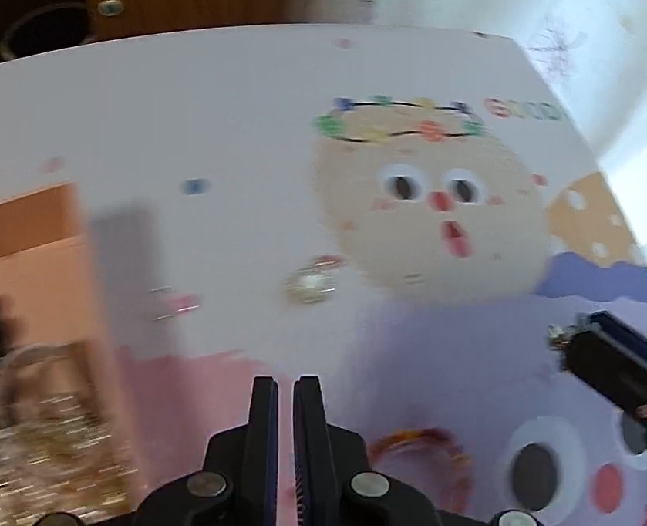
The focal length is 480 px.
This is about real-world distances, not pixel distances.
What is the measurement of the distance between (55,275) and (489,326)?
24.6cm

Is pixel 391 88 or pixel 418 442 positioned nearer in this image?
pixel 418 442

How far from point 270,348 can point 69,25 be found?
3.417 feet

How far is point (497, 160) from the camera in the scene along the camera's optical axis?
0.332 meters

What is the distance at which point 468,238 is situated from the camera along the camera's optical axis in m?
0.294

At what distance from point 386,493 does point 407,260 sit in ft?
0.695

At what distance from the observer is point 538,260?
11.86 inches

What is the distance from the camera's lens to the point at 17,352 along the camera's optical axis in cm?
18.1

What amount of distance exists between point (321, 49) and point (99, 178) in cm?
19.6

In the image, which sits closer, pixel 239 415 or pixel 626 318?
pixel 239 415

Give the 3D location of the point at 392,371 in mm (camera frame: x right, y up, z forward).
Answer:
(37, -57, 245)

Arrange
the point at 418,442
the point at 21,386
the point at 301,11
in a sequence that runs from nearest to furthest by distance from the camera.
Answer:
the point at 21,386 < the point at 418,442 < the point at 301,11

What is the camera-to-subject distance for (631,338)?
6.29 inches

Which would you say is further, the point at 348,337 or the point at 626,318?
the point at 626,318

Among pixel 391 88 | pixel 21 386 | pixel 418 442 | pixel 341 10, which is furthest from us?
pixel 341 10

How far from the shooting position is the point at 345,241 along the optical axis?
272mm

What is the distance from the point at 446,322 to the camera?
26.5 cm

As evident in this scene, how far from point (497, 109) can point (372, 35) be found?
119 mm

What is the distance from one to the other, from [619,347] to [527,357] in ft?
0.417

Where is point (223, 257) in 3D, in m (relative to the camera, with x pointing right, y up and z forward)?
(-0.054, 0.003, 0.251)

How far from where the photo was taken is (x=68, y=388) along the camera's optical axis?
0.658 feet

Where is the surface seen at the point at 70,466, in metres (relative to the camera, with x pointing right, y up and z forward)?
(-0.115, -0.095, 0.182)

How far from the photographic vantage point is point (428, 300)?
0.268 m
